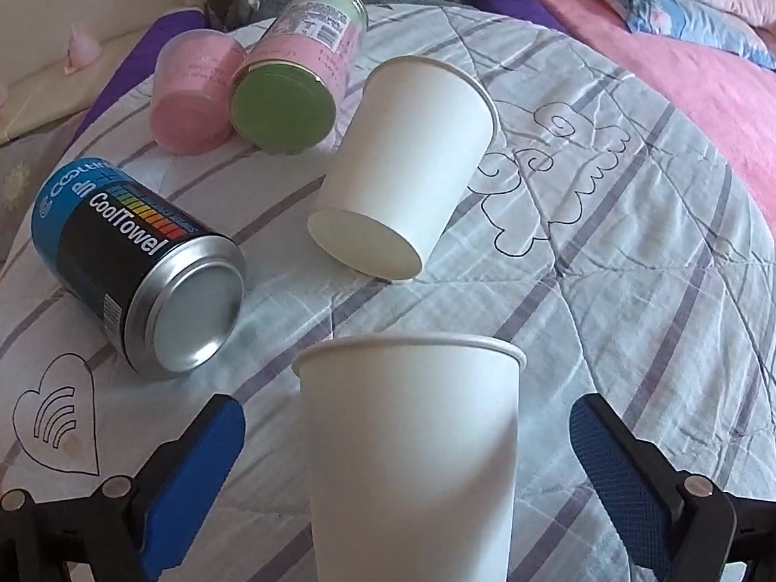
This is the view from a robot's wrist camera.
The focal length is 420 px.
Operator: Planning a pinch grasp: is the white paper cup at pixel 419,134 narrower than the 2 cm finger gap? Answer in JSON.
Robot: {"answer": false}
